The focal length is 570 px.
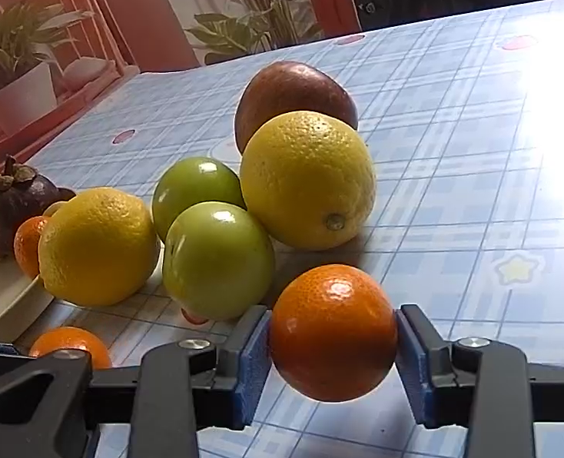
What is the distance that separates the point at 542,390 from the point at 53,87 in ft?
3.433

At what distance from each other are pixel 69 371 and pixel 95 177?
0.405 metres

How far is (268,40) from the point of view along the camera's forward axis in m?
1.173

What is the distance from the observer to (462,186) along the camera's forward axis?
252 millimetres

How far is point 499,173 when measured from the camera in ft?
0.806

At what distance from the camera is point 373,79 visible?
1.304 ft

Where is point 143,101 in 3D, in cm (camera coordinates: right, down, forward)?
(-15.3, -13.7, 60.9)

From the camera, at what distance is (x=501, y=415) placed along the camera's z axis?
0.074 meters

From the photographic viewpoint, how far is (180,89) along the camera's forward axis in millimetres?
577

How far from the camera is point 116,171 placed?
46.2 centimetres

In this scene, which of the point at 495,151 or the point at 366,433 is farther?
the point at 495,151

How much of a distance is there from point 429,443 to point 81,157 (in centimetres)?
46.9

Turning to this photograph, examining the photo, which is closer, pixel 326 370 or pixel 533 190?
pixel 326 370

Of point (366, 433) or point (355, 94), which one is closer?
point (366, 433)

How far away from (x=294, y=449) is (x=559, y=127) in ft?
0.630

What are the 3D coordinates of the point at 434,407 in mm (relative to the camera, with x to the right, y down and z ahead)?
(27, 33, 99)

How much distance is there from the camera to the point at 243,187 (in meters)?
0.247

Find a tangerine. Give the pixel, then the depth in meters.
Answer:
(334, 331), 0.131 meters
